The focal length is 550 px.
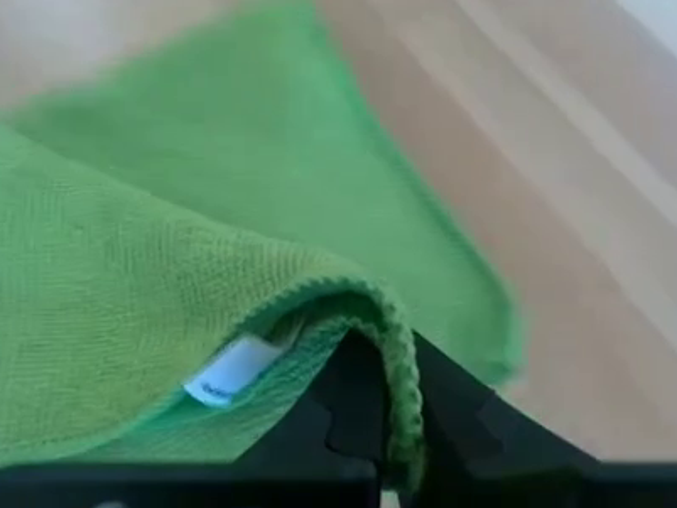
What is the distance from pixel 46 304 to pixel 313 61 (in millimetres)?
129

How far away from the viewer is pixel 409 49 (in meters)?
0.218

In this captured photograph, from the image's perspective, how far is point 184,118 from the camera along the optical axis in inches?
7.85

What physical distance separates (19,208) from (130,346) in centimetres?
6.3

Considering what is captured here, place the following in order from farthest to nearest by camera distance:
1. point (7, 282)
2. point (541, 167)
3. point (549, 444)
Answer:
point (541, 167) → point (7, 282) → point (549, 444)

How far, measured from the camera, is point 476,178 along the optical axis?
0.653 feet

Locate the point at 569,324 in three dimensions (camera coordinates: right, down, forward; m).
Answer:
(0.077, 0.024, 0.181)

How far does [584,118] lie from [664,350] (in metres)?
0.091

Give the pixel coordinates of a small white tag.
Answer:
(227, 372)

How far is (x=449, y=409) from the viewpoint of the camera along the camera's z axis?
0.068 metres

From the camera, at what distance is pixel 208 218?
0.184 metres

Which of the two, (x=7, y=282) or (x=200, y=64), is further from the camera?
(x=200, y=64)

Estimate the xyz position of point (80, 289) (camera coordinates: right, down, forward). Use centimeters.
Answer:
(-8.2, 1.1, 17.3)

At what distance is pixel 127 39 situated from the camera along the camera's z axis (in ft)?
0.692

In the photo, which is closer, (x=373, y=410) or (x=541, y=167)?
(x=373, y=410)

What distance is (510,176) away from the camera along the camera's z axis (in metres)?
0.200

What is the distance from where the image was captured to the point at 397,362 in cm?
8.4

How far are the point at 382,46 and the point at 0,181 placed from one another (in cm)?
14.8
